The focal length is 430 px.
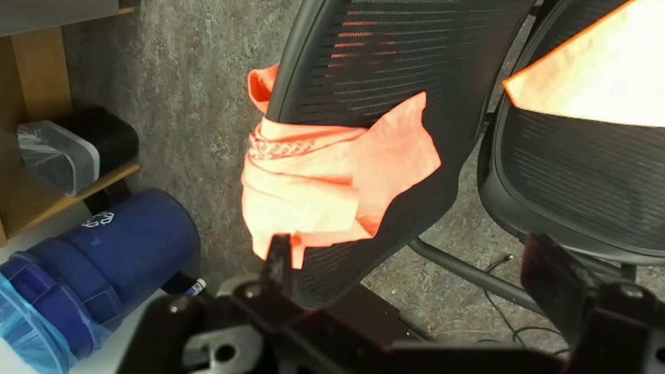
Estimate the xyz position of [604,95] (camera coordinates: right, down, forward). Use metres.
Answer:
(0.447, -0.151, 0.718)

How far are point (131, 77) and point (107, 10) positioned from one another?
1.164ft

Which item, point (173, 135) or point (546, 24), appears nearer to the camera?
point (546, 24)

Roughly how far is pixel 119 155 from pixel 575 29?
185.8cm

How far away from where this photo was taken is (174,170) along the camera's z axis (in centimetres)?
201.4

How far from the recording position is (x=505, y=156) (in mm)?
864

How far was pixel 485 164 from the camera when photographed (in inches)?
35.30

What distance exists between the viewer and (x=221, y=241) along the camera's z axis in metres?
2.121

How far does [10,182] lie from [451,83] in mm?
1965

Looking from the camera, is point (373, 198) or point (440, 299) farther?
point (440, 299)

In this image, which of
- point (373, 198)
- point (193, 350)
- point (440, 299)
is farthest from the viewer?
point (440, 299)

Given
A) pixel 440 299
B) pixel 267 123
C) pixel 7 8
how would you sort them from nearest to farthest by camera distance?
pixel 267 123
pixel 7 8
pixel 440 299

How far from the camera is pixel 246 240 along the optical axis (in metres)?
2.023

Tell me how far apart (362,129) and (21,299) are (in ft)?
5.299

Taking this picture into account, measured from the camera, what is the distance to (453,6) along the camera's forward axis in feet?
1.597

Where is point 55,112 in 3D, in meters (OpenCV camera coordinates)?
(-1.347, -0.362, 2.051)

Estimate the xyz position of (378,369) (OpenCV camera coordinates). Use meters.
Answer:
(0.009, 0.034, 0.079)

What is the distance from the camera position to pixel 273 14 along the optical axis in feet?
4.610

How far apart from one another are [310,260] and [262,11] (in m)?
1.135

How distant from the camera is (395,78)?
1.546ft

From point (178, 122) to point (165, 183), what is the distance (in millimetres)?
390

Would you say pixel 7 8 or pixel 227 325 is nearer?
pixel 227 325

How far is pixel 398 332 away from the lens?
175.0cm
